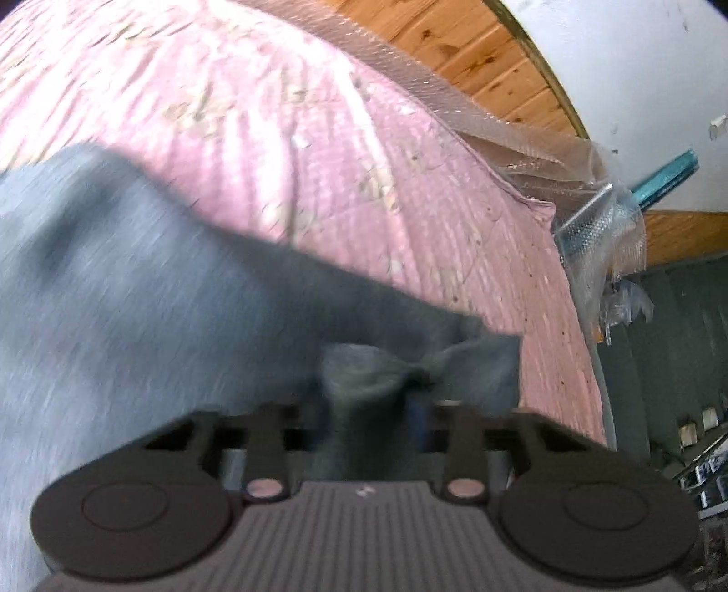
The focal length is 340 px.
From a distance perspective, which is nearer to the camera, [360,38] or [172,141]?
[172,141]

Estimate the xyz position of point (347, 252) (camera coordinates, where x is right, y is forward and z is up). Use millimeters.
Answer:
(-12, 226, 41)

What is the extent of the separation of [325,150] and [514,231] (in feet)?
1.02

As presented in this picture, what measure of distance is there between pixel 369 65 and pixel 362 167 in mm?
218

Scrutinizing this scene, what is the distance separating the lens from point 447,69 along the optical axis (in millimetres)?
397

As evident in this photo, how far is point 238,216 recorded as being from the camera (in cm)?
18.3

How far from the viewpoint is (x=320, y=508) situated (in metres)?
0.06

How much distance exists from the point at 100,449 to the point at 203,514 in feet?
0.26

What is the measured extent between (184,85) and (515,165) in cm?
55.8

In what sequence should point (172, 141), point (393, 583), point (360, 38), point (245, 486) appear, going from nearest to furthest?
point (393, 583) < point (245, 486) < point (172, 141) < point (360, 38)

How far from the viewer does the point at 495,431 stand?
8.4 cm

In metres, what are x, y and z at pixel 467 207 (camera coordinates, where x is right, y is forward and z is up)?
(0.118, 0.373, 0.123)

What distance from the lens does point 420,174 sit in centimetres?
33.6

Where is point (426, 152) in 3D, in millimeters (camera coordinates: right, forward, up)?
(71, 368, 190)

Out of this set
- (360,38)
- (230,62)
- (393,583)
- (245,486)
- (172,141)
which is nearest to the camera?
(393,583)

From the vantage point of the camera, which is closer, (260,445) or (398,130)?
(260,445)

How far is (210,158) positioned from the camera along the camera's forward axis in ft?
0.60

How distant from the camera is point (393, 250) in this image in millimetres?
257

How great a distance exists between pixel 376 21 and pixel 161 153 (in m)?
0.34

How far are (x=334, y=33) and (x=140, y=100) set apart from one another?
27.0 cm

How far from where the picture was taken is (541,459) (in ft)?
0.22

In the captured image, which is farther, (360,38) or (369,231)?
(360,38)

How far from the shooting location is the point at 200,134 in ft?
0.61
